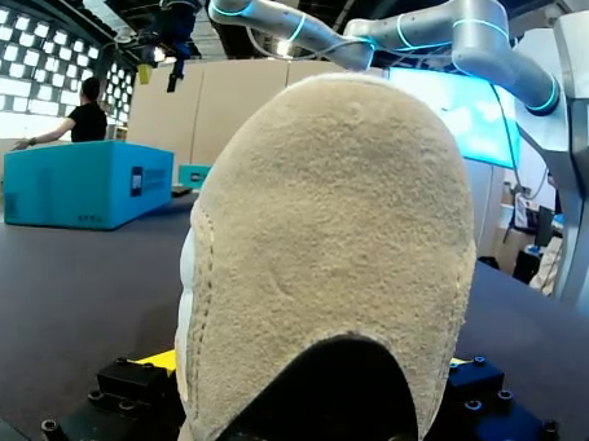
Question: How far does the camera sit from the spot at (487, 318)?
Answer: 20.3 centimeters

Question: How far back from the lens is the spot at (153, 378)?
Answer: 6.3 centimeters

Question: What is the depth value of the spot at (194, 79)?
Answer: 218.1 centimeters

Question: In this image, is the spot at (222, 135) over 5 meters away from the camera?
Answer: no

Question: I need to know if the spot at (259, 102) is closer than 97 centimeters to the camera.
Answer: no

